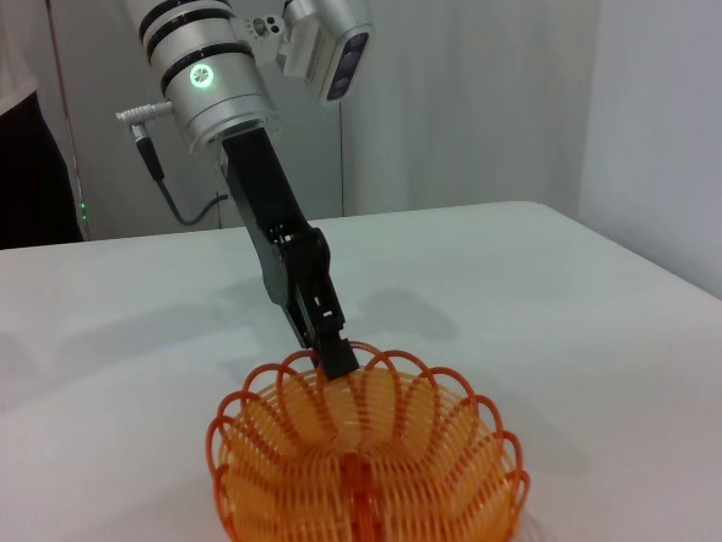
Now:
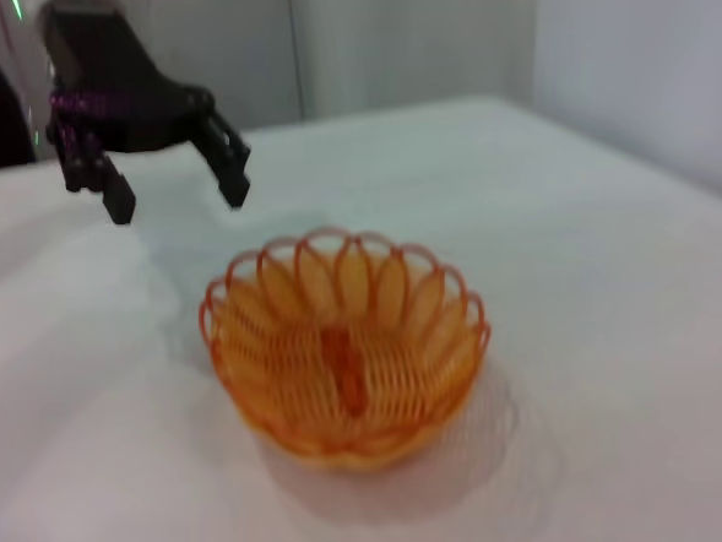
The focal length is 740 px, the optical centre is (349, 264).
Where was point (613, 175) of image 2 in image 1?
[665, 294]
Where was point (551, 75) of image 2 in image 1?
[599, 182]
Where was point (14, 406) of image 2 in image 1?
[5, 519]
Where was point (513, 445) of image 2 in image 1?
out of view
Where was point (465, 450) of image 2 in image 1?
out of view
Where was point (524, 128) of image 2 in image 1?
[569, 235]
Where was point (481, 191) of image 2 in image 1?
[522, 302]
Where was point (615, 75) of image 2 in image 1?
[668, 188]
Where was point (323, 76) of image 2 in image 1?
[367, 164]
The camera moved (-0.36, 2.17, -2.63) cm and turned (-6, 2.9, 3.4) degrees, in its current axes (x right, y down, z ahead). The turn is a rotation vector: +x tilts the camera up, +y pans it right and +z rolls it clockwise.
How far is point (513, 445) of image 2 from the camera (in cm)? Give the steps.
Match in image 1: out of view, so can't triangulate
Estimated depth ≈ 35.8 cm
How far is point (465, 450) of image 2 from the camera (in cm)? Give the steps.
Match in image 1: out of view, so can't triangulate
Estimated depth ≈ 35.6 cm
